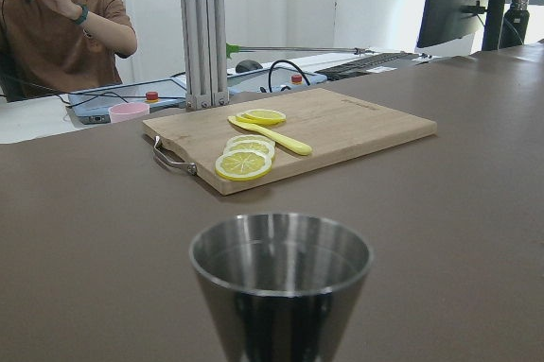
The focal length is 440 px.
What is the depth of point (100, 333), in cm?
27.8
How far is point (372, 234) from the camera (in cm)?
37.2
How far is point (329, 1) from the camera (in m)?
2.465
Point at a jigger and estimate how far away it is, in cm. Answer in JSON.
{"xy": [282, 274], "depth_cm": 14.4}
